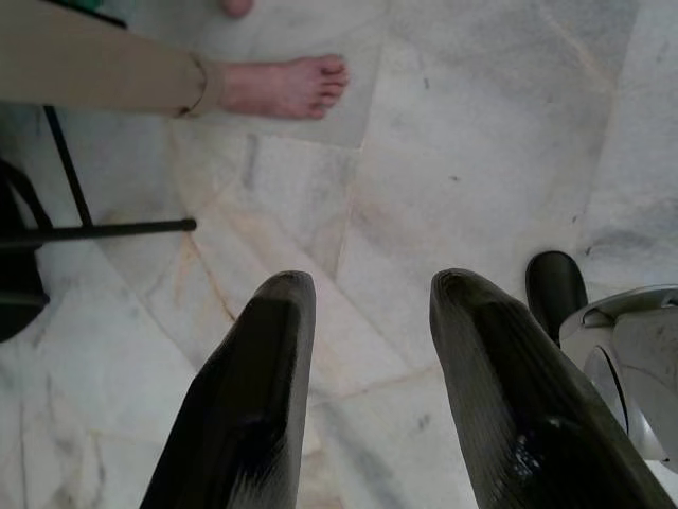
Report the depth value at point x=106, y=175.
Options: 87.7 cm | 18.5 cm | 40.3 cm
87.7 cm

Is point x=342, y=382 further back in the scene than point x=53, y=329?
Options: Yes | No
No

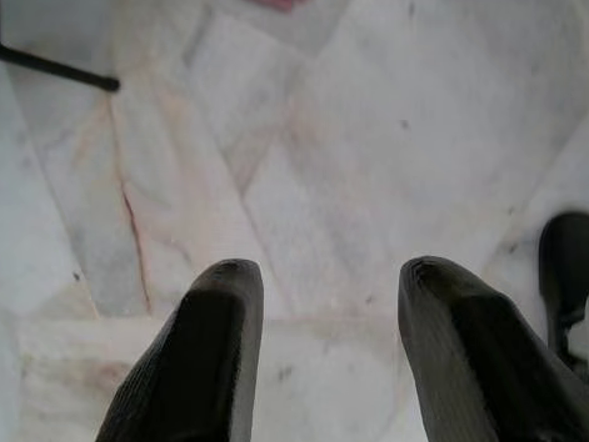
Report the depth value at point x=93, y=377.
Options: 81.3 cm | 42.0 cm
81.3 cm

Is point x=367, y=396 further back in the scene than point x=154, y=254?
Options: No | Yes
No

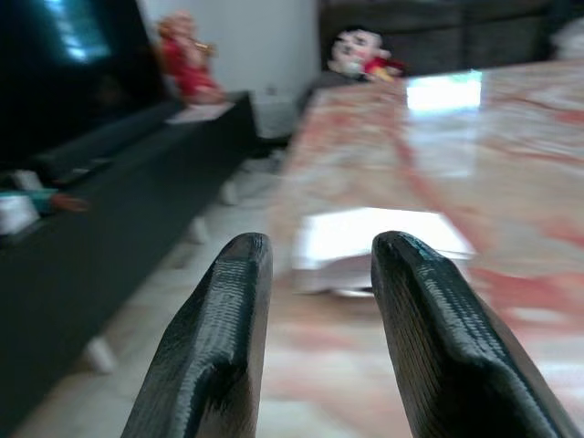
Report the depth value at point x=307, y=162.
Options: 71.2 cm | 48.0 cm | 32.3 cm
48.0 cm

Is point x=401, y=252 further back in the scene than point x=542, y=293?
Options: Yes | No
No

